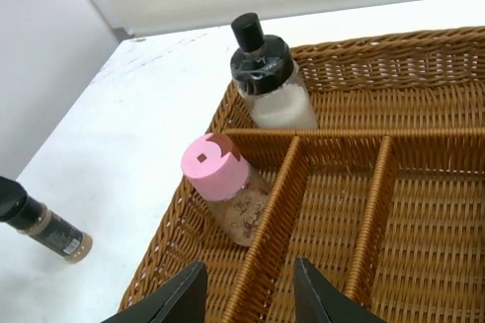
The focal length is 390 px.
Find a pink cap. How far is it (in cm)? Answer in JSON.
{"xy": [215, 167], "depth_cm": 29.9}
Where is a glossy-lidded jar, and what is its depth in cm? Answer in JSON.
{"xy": [235, 194], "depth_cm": 32.2}
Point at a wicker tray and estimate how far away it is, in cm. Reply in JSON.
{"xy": [404, 199], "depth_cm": 34.7}
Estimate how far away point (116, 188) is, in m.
0.52
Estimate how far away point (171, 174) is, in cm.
49.6
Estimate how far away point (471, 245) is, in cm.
30.3
